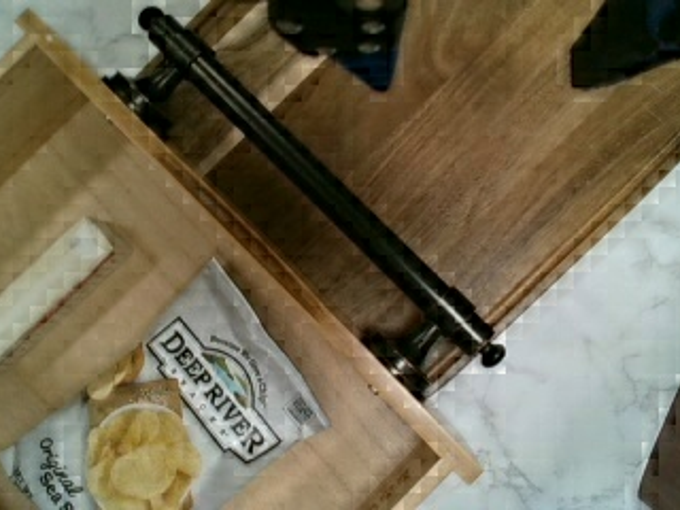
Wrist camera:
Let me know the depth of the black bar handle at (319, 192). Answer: 389 mm.
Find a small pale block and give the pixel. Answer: (30, 292)
